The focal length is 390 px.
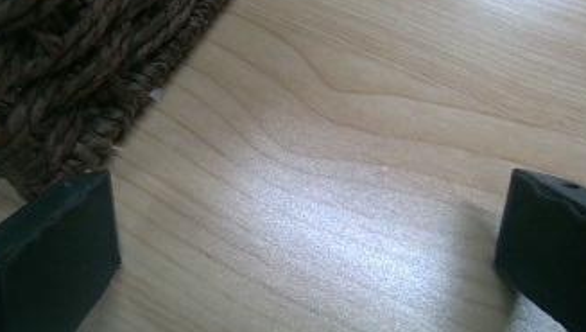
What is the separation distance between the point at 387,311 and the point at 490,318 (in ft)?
0.08

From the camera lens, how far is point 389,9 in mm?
131

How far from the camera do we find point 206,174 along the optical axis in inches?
4.13

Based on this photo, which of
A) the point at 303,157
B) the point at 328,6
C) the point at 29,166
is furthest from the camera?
the point at 328,6

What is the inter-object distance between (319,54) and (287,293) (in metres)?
0.07

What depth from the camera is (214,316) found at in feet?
0.30

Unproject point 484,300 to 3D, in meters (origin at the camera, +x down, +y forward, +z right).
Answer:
(0.031, 0.094, 0.045)

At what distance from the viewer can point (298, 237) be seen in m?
0.10

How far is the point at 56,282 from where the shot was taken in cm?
6.3

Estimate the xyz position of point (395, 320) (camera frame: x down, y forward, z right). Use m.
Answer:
(0.035, 0.091, 0.023)

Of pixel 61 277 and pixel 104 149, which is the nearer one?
pixel 61 277

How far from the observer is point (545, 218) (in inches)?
2.88

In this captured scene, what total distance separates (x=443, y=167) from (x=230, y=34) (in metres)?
0.08

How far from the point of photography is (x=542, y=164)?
109mm

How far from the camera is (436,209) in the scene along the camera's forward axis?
0.10 meters

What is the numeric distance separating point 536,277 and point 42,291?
87 mm

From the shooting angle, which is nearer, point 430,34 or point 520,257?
point 520,257

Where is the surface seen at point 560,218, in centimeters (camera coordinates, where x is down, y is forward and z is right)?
(0.9, 7.0, 4.6)

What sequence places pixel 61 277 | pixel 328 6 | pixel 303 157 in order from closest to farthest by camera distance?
pixel 61 277 → pixel 303 157 → pixel 328 6

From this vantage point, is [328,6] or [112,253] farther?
[328,6]

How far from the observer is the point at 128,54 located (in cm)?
9.8

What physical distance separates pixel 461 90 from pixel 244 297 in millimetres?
85

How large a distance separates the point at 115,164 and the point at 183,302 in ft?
0.14
